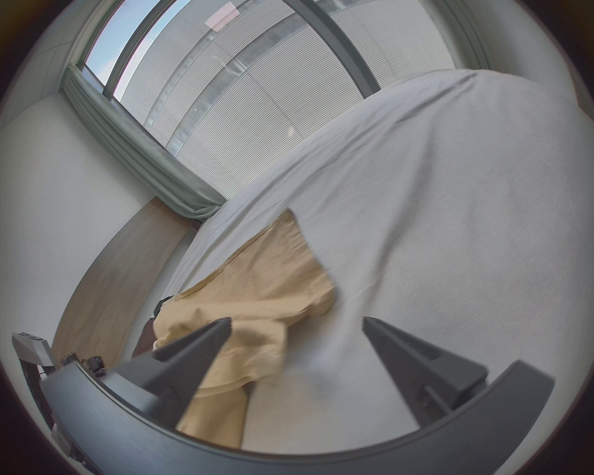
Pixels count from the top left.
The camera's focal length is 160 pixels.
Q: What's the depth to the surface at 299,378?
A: 11.3 centimeters.
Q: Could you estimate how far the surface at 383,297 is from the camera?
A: 11.5 centimeters.
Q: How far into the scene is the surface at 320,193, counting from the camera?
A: 29.2 centimeters.
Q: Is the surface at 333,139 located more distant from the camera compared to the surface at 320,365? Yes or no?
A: Yes.
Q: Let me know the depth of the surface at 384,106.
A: 40.4 centimeters.
